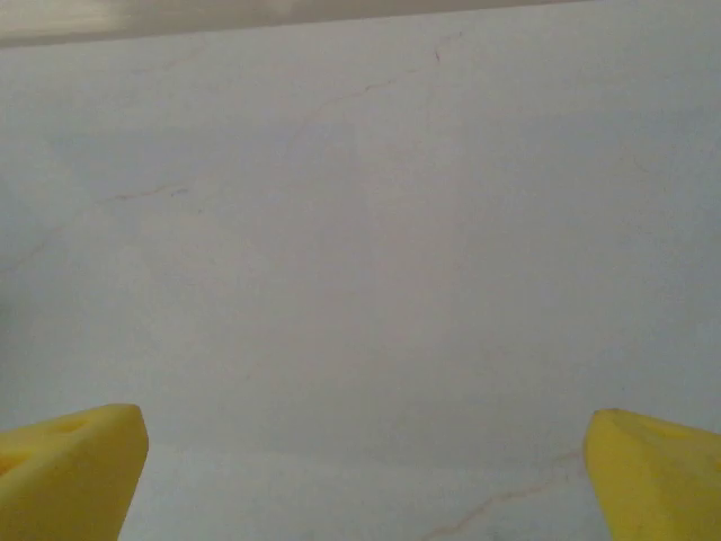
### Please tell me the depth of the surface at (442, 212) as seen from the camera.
9.5 in

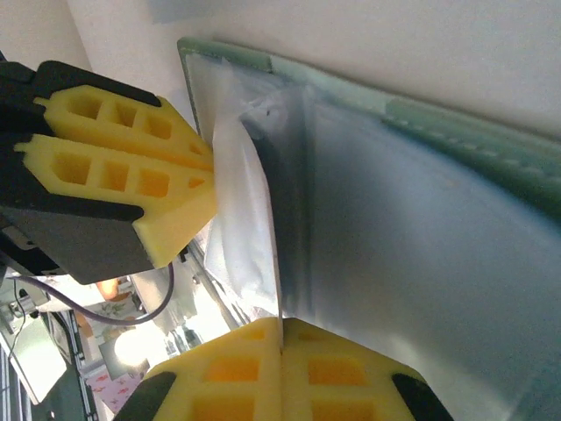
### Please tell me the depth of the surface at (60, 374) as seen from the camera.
36.8 in

